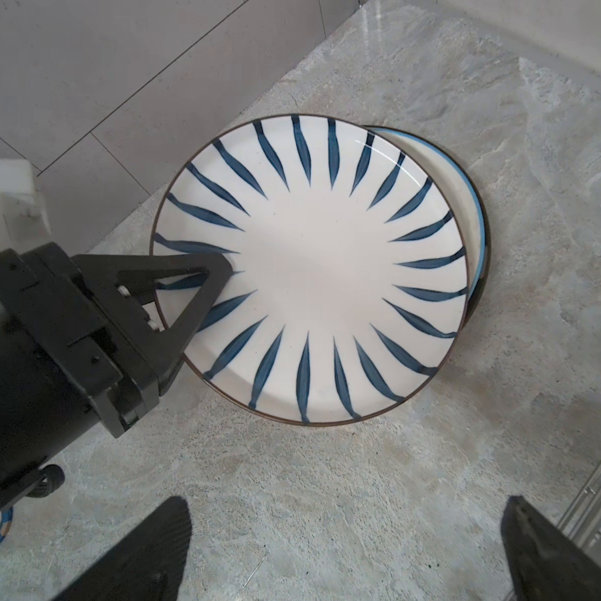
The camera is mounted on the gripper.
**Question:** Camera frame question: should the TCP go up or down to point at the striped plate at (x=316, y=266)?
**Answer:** up

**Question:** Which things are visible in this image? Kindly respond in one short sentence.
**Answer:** The image shows a patterned plate above other dishware, black gripper parts, a grey marbled surface and a grey tiled wall.

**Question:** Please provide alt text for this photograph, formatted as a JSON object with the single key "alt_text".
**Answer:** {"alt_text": "A black gripper reaches over the edge of a white plate with blue radiating stripes, which rests on top of other dishware on a grey marbled surface."}

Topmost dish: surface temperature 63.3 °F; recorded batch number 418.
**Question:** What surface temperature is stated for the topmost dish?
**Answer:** 63.3 °F

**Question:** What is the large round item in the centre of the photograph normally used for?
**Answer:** Serving food

